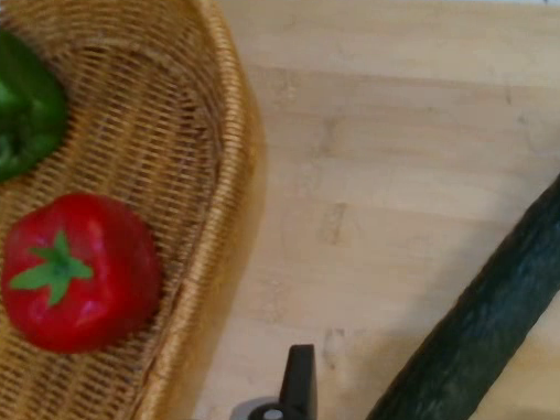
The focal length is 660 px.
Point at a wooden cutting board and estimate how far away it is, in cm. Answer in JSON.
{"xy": [424, 149], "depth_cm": 36.3}
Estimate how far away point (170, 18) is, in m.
0.37
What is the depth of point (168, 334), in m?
0.30
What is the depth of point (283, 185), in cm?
38.0
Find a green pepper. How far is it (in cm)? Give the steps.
Position in the image: (18, 116)
Edge pixels: (25, 44), (25, 172)
Size in pixels = 172 - 44 = 128 px
Real size ≈ 7.5 cm
Distance from the camera = focal length · real size / size in pixels = 660 · 7.5 / 128 = 38.7 cm
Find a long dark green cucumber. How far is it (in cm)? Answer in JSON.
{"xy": [534, 271], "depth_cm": 30.1}
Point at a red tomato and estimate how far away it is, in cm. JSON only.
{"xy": [79, 273], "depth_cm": 32.1}
